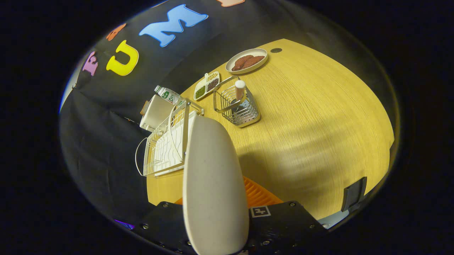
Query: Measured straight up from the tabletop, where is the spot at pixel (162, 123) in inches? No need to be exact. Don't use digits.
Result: three inches
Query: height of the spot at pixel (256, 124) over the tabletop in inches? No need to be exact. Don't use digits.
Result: zero inches
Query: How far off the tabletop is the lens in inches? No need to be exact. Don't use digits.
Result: nine inches
